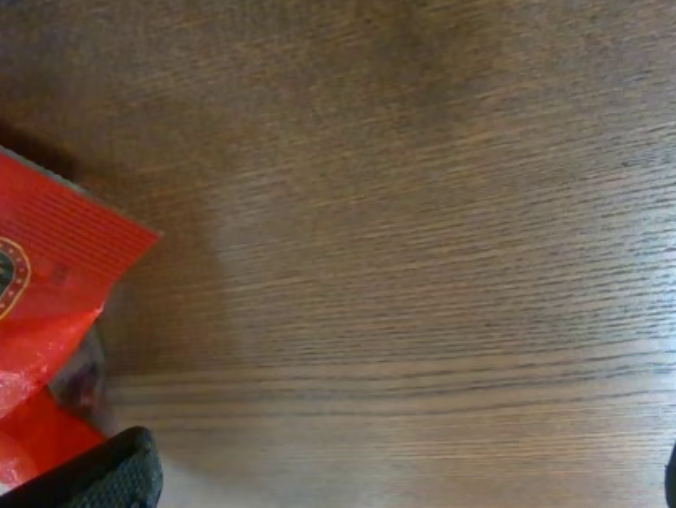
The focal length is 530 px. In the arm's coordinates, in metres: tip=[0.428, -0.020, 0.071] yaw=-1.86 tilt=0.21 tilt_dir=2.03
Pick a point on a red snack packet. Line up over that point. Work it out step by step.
Red snack packet: at (18, 251)
Going straight down, the gripper lands at: (452, 242)
Offset right in the image ≈ -0.126 m
Offset up in the image ≈ 0.001 m
Image right, in the arm's axes = (cos(yaw), sin(yaw)) = (cos(-1.86), sin(-1.86)) = (-0.285, -0.958)
Image up, in the arm's axes = (-sin(yaw), cos(yaw)) = (0.958, -0.285)
Move = offset right × image right + offset up × image up = -0.126 × (-0.285, -0.958) + 0.001 × (0.958, -0.285) = (0.037, 0.120) m
Target = tip + move = (0.428, -0.020) + (0.037, 0.120) = (0.465, 0.100) m
Length of the move = √(0.037² + 0.120²) = 0.126 m
Lined up before moving (within 0.02 m)? 0.126 ≥ 0.02, so no
